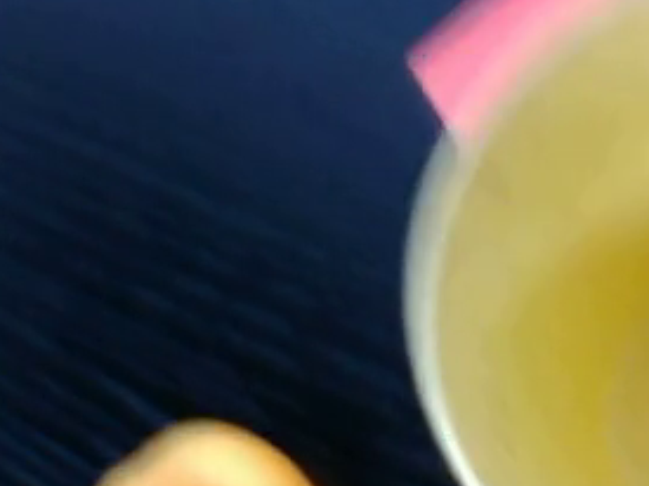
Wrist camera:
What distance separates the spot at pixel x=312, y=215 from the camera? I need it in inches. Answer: approximately 10.5 inches
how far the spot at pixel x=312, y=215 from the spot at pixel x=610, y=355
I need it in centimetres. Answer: approximately 6.5 centimetres
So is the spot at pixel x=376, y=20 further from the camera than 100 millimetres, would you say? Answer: yes
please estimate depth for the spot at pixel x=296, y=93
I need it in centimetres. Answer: approximately 26.9 centimetres
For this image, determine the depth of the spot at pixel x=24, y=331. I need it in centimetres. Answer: approximately 28.0 centimetres
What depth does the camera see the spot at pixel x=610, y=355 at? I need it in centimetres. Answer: approximately 22.7 centimetres
